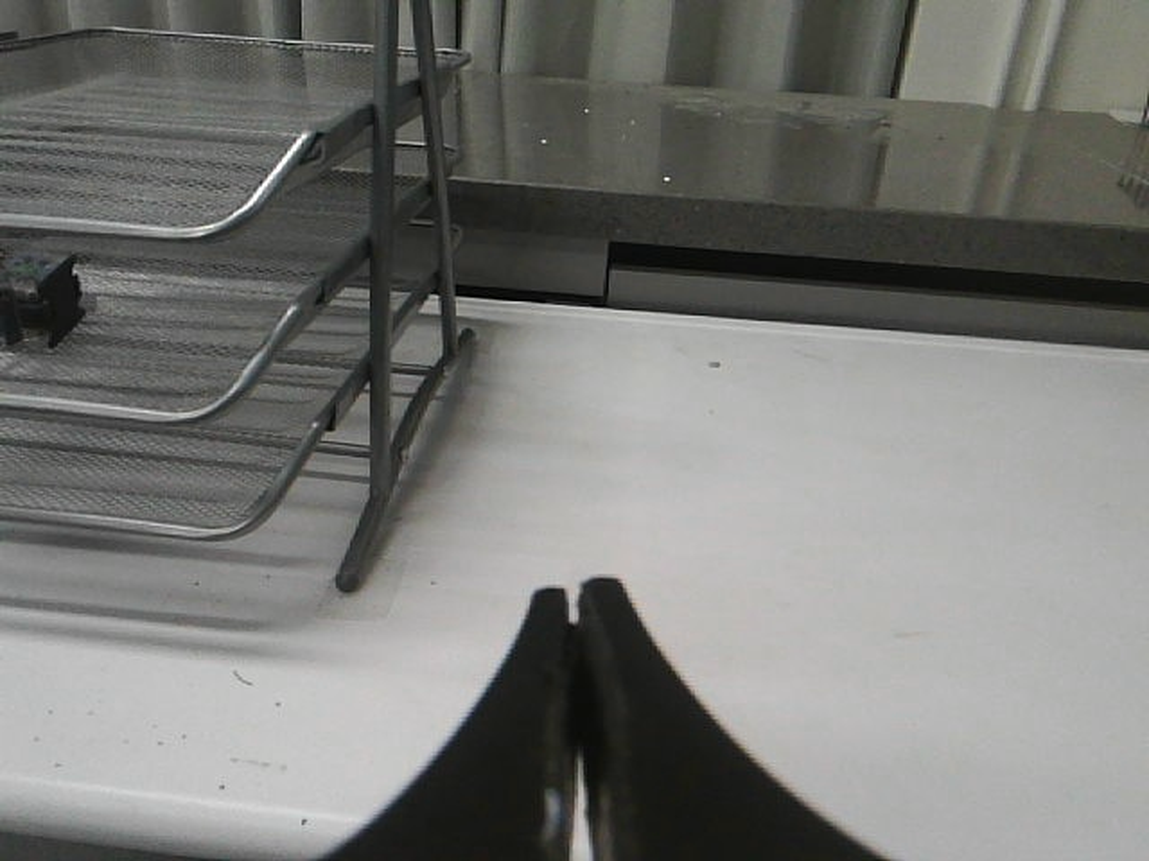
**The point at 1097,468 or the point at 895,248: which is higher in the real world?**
The point at 895,248

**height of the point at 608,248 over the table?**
About 1.7 inches

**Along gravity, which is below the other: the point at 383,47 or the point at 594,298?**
The point at 594,298

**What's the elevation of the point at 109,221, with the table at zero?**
About 6.3 inches

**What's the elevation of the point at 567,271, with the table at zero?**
About 1.0 inches

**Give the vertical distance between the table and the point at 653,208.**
About 3.2 inches

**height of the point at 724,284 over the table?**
About 1.0 inches

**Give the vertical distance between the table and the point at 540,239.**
About 1.9 inches

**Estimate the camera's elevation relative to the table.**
About 10.1 inches

